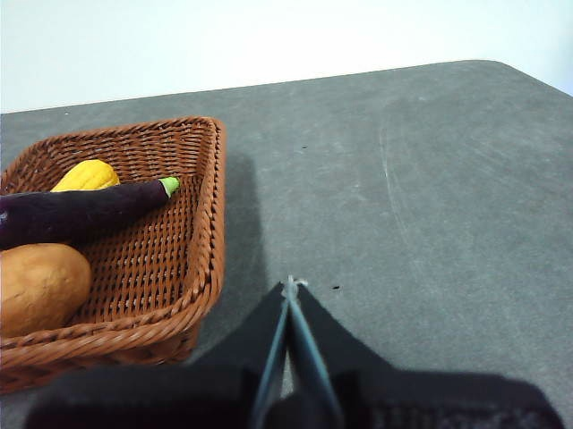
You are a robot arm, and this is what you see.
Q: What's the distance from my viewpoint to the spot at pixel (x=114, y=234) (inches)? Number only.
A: 13.6
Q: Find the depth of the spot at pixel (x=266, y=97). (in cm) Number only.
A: 64.5
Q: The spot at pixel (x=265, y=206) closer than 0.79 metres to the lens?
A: Yes.
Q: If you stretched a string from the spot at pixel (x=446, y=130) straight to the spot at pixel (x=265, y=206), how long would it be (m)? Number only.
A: 0.255
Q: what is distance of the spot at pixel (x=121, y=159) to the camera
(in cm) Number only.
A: 41.4
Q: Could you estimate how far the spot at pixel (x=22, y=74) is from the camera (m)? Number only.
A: 0.651
